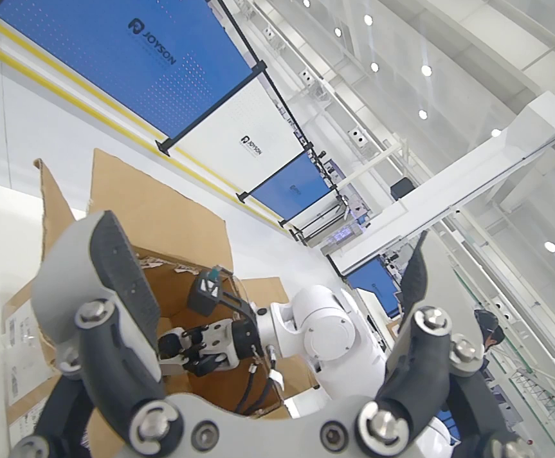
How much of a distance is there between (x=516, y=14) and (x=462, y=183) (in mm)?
3561

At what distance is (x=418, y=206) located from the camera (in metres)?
6.530

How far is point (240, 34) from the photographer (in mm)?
2204

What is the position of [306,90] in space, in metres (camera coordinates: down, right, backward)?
(-3.449, 0.725, -7.539)

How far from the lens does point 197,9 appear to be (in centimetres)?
190.6

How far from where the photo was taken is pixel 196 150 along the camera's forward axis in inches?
116.74

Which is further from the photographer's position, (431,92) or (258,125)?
(431,92)

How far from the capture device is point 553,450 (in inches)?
245.95

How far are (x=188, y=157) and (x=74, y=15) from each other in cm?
152.2

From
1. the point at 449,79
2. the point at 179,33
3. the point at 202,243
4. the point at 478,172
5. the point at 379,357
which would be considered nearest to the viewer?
the point at 379,357

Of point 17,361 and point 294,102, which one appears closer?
point 17,361

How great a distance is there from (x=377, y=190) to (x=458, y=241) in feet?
7.507

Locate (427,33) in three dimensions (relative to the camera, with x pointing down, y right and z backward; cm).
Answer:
(-480.6, 368.7, -729.3)

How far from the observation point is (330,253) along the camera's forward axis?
7078 mm

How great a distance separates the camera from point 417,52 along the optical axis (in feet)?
24.602

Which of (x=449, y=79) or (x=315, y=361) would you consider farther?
(x=449, y=79)

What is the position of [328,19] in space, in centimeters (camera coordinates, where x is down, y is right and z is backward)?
(-581.0, 140.7, -825.8)

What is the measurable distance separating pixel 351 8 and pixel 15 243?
979.6cm

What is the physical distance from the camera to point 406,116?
7.950 meters

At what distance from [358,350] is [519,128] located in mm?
7165

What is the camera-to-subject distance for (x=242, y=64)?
2.373m

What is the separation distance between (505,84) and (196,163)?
706.9cm

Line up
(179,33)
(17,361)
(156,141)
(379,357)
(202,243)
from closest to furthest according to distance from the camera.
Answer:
(17,361), (379,357), (202,243), (179,33), (156,141)
